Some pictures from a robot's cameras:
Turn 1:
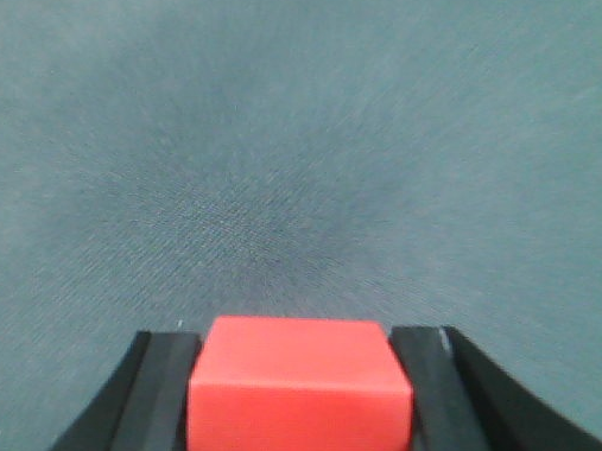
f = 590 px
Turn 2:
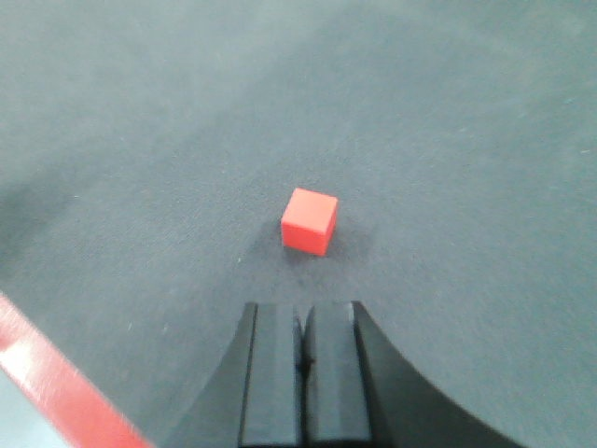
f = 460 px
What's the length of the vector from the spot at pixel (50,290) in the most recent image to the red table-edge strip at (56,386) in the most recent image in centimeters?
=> 7.7
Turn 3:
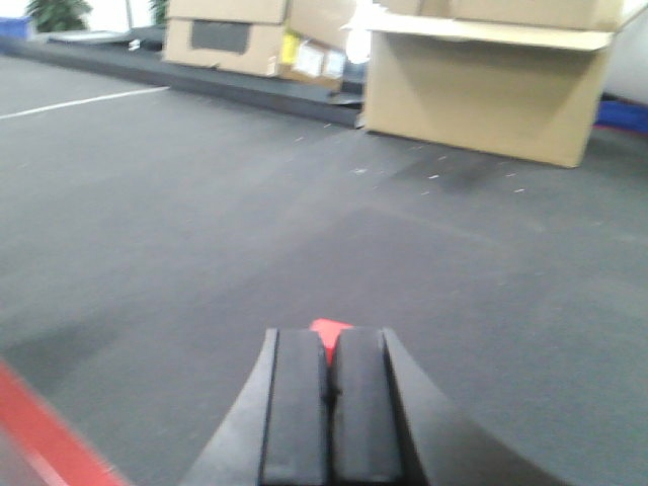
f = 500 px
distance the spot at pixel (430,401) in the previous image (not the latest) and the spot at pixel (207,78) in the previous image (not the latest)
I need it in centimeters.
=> 49.0
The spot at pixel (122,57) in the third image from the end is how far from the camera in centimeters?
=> 30.7
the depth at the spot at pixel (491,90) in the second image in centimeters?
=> 50.1
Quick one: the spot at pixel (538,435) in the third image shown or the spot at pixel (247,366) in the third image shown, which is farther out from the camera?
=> spot at pixel (247,366) in the third image shown
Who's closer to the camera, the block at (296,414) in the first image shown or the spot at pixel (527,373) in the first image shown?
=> block at (296,414) in the first image shown
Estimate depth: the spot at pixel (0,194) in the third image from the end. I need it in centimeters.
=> 28.2
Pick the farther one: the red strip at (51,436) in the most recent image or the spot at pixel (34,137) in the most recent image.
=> spot at pixel (34,137) in the most recent image
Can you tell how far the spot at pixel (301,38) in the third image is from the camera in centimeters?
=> 124.2
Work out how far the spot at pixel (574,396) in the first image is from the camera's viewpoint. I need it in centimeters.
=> 26.9
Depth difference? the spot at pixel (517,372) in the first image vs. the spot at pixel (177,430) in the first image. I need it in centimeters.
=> 18.6
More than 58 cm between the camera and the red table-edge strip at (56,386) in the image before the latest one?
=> no
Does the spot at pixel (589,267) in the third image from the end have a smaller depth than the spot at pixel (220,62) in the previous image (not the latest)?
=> yes
